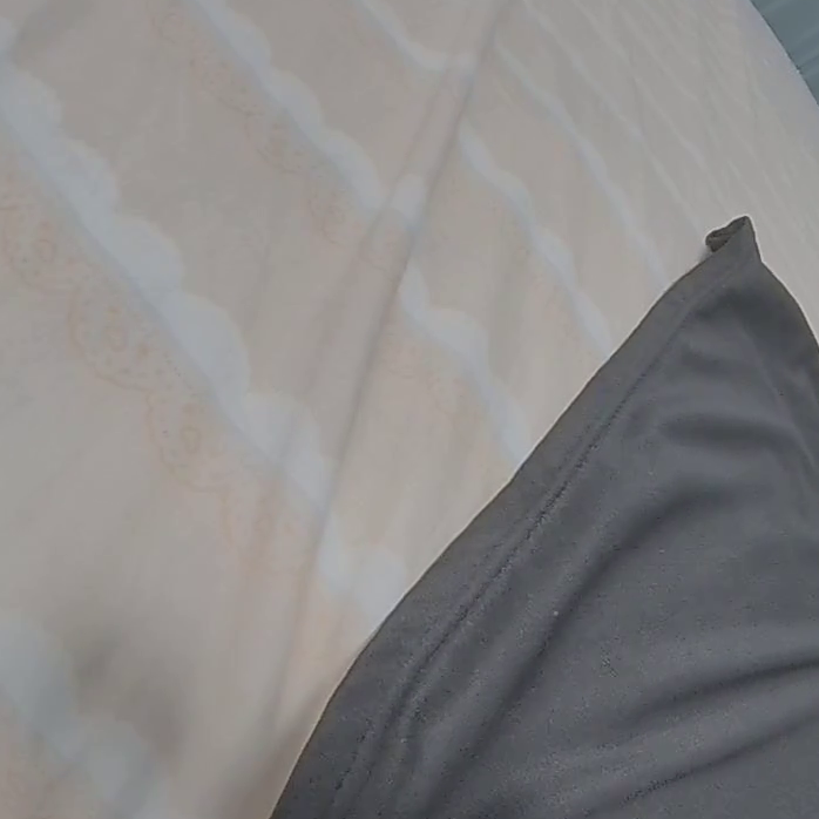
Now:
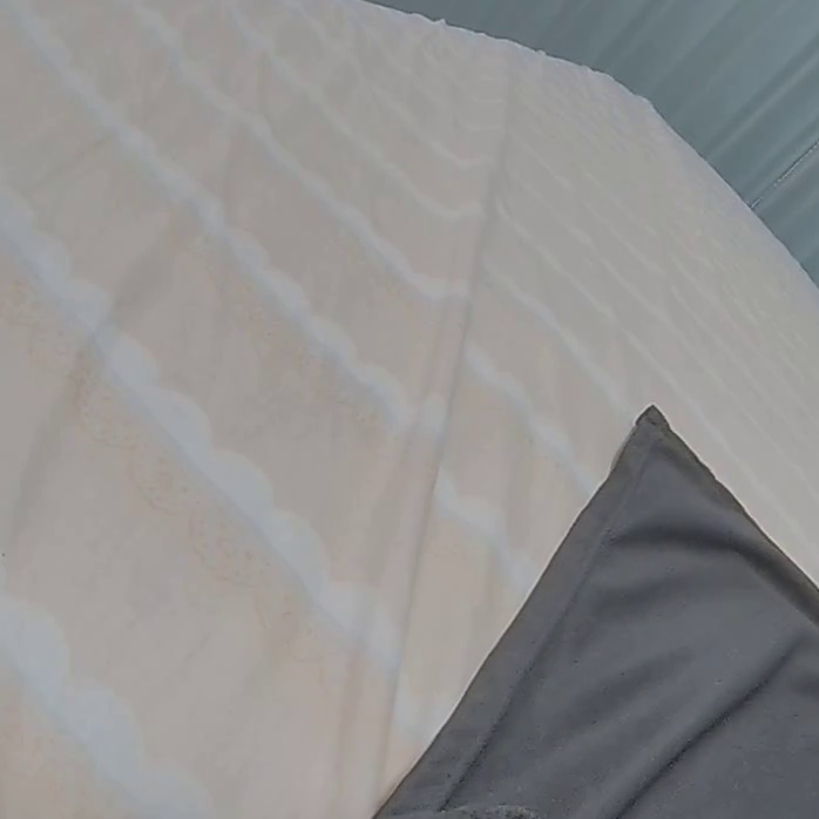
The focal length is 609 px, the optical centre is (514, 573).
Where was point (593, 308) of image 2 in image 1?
[617, 122]
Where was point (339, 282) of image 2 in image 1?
[313, 35]
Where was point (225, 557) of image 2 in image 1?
[113, 350]
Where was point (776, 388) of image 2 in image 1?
[801, 257]
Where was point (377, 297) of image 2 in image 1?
[358, 59]
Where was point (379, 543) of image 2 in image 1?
[318, 348]
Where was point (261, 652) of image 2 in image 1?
[147, 476]
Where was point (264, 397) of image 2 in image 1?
[193, 155]
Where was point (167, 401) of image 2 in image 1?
[64, 153]
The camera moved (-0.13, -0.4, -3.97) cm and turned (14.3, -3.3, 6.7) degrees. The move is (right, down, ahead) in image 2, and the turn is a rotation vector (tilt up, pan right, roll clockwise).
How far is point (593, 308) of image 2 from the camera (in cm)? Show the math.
Match in image 1: (617, 122)
Lens distortion: too large to triangulate
Depth by eye ≈ 38.4 cm
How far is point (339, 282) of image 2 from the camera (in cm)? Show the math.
Match in image 1: (313, 35)
Lens distortion: too large to triangulate
Depth by eye ≈ 24.8 cm
